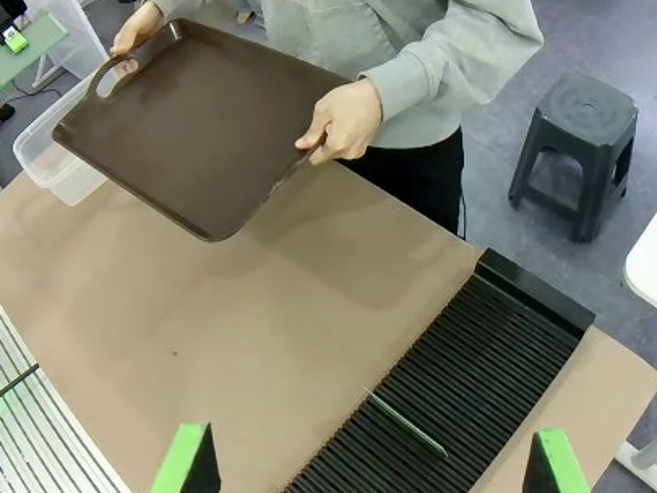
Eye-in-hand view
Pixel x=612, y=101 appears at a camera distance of 155.5 centimetres.
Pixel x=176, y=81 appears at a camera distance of 86.6 centimetres.
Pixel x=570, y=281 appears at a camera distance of 170.8 centimetres.
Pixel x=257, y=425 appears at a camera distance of 75.3 centimetres.
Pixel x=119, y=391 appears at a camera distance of 82.0 centimetres.
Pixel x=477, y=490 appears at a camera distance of 64.2 centimetres.
